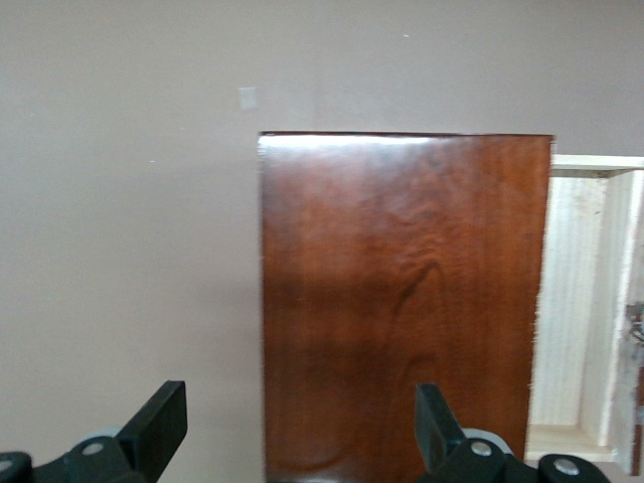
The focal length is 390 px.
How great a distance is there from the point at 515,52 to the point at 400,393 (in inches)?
18.37

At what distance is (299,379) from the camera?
371mm

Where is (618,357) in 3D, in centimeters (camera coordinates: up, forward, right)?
(-11.9, 41.2, 31.3)

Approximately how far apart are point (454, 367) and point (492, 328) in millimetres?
51

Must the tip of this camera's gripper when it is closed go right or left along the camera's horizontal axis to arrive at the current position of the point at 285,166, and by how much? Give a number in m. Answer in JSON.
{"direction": "left", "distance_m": 0.025}

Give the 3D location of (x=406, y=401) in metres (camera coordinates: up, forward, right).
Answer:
(-0.149, 0.370, 0.077)

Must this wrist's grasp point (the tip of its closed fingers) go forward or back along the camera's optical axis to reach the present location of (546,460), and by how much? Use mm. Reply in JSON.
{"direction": "back", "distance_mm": 67}

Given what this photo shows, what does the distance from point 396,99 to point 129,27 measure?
382 millimetres

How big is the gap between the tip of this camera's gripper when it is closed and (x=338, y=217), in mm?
206

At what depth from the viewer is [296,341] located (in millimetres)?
366

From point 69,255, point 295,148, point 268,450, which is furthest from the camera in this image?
point 69,255

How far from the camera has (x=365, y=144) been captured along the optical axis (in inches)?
13.43

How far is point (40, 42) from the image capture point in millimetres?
540

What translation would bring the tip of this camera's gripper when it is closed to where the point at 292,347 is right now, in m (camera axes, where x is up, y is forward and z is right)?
(-0.033, 0.202, -0.020)

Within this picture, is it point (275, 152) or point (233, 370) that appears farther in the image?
point (233, 370)

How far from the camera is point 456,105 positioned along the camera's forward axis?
0.533 metres

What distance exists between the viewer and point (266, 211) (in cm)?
35.1

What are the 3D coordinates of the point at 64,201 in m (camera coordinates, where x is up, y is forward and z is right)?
(0.065, 0.569, -0.383)

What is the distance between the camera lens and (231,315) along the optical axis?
0.582 m

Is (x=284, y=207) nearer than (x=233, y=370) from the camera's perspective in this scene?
Yes

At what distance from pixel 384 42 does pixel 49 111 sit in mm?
482

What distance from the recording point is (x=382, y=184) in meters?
0.345

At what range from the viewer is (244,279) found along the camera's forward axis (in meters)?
0.574

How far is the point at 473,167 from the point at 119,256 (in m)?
0.503

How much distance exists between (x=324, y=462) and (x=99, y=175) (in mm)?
489

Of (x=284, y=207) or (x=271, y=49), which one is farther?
(x=271, y=49)

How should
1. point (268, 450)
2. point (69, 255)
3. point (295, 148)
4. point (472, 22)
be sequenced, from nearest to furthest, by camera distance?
point (295, 148) → point (268, 450) → point (472, 22) → point (69, 255)
